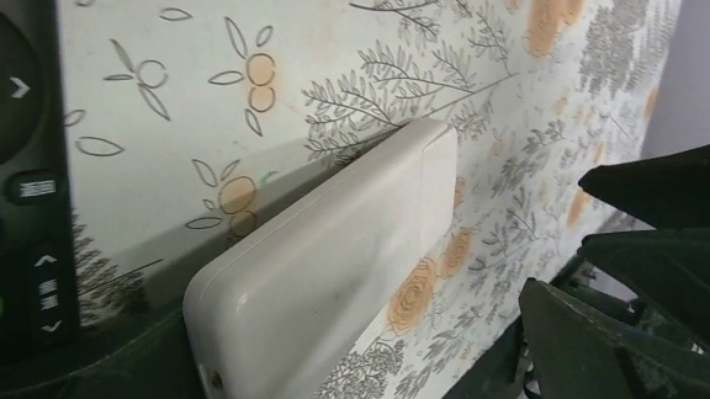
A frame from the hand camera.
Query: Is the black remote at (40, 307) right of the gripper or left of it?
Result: Left.
